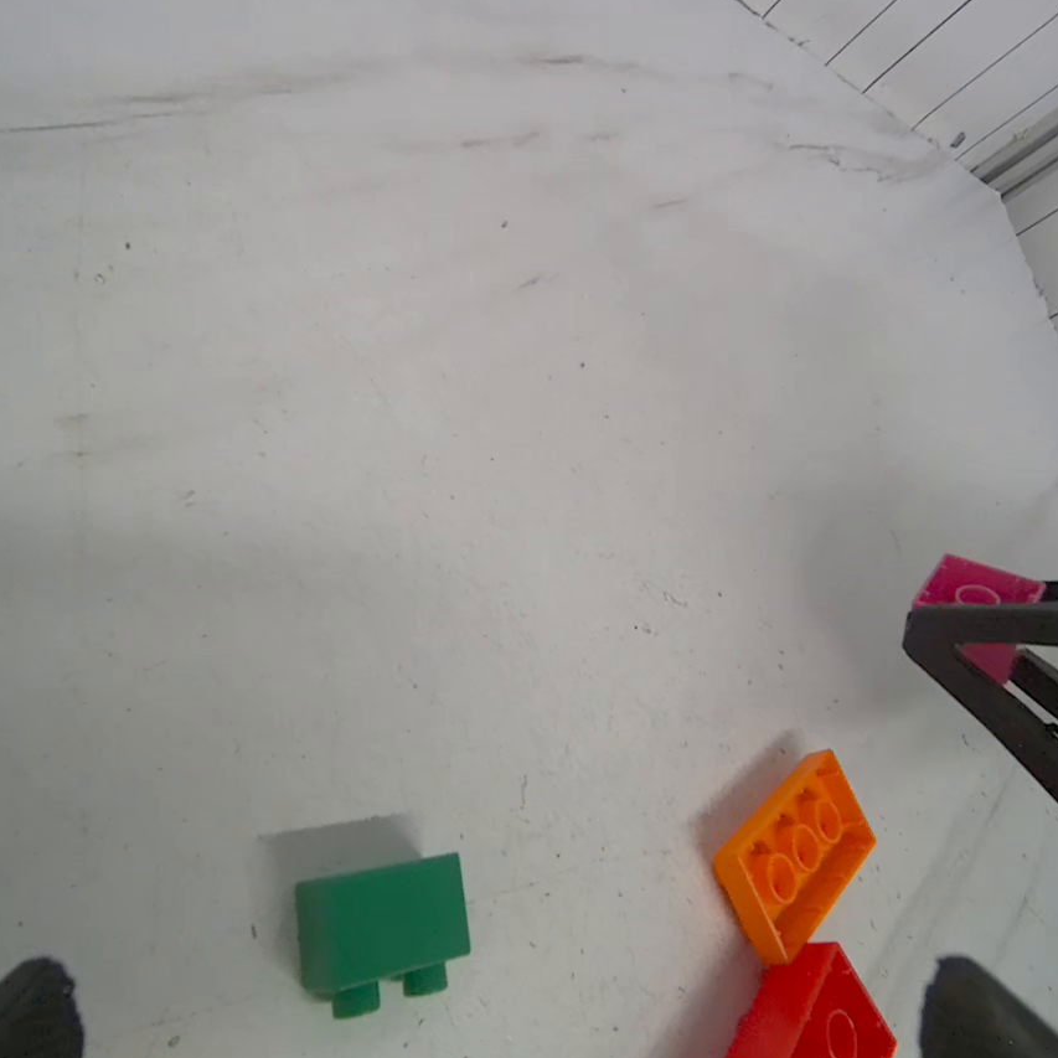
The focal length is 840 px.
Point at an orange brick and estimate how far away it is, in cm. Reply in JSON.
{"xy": [793, 857], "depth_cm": 25.0}
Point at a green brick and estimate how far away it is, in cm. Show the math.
Pixel: (380, 919)
Edge pixels: (300, 954), (467, 922)
Span in the image = sqrt((467 - 300)**2 + (954 - 922)**2) = 170 px
Real span ~ 3.4 cm
Depth = focal length * real span / span in the image = 840 * 3.4 / 170 = 16.8 cm
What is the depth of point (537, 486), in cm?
25.4
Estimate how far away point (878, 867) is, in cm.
29.2
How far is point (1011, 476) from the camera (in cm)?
50.4
